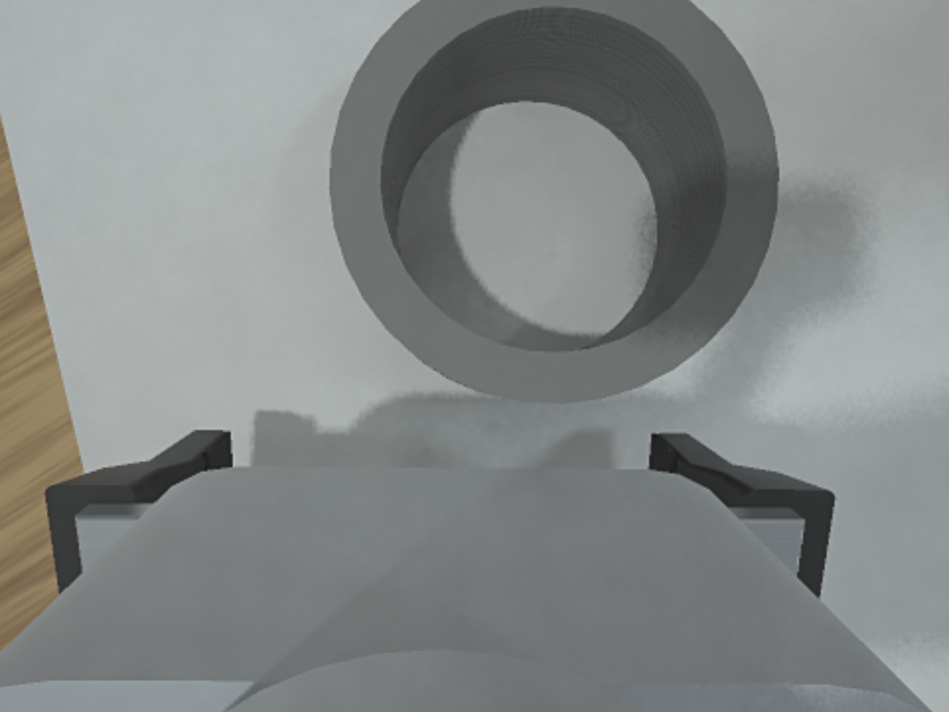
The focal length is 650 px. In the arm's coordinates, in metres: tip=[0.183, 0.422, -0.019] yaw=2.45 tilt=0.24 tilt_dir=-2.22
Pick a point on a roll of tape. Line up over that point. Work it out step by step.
Roll of tape: at (612, 81)
Spot straight below the gripper: (442, 456)
Offset right in the picture: about 0.043 m
Offset up in the picture: about 0.099 m
Picture right, in the arm's axes = (cos(yaw), sin(yaw)) = (cos(2.45), sin(2.45)) = (-0.770, 0.638)
Picture up, in the arm's axes = (-sin(yaw), cos(yaw)) = (-0.638, -0.770)
Move = offset right * picture right + offset up * picture up = 0.043 * (-0.770, 0.638) + 0.099 * (-0.638, -0.770) = (-0.096, -0.049) m
Target = tip + move = (0.183, 0.422) + (-0.096, -0.049) = (0.087, 0.373) m
Length of the move = sqrt((-0.096)^2 + (-0.049)^2) = 0.108 m
Lined up before moving (within 0.02 m)? 0.108 >= 0.02, so no
